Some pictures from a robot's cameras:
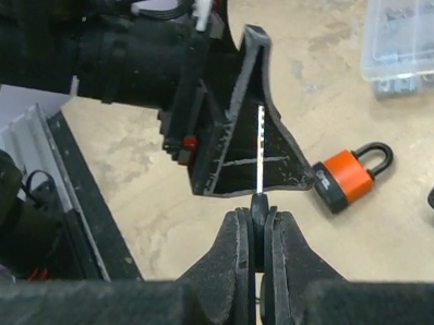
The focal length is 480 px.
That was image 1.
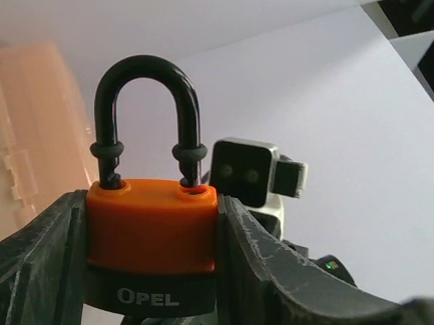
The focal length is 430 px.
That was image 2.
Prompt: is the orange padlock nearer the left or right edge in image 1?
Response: right

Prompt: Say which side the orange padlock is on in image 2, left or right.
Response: left

